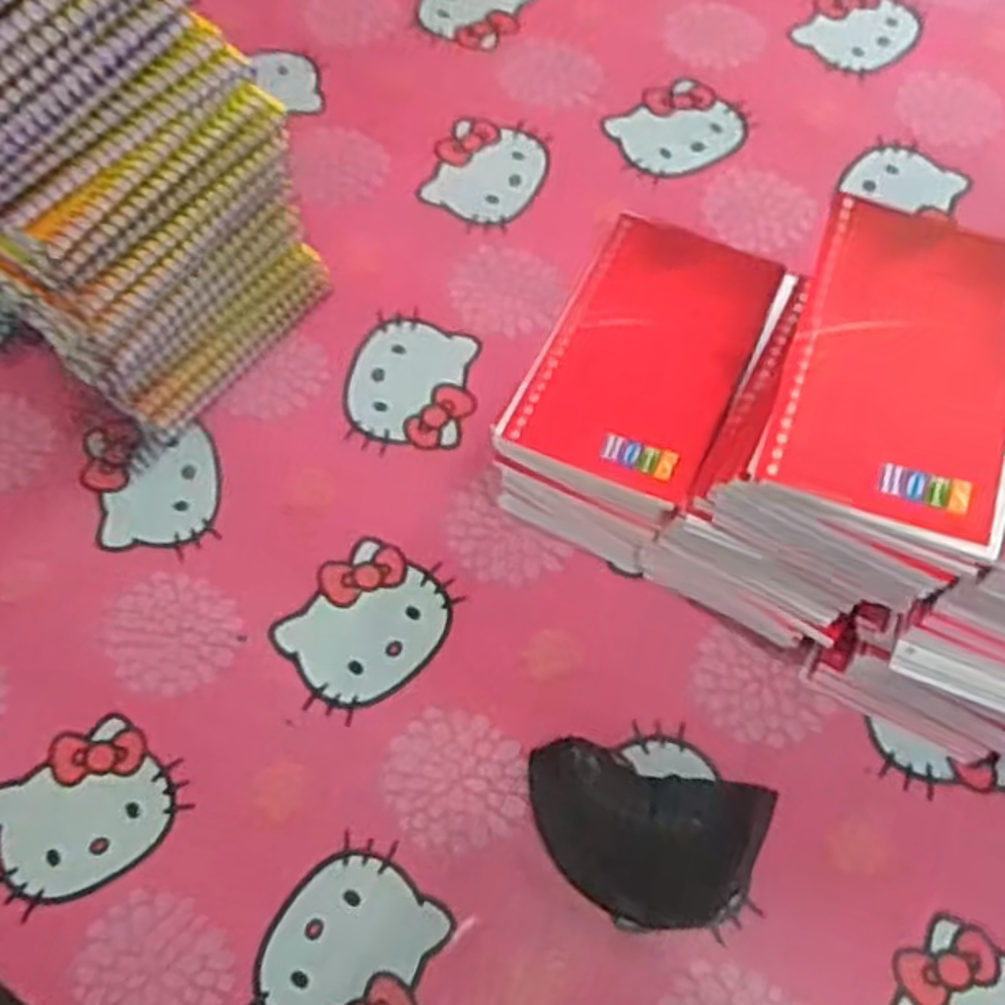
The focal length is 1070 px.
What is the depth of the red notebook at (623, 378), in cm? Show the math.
Opposite edges: (697, 234), (587, 475)
Actual size: about 11.5 cm
Size in the image = sqrt((697 - 587)^2 + (475 - 234)^2) = 265 px
Depth = focal length * actual size / size in the image = 1070 * 11.5 / 265 = 46.4 cm
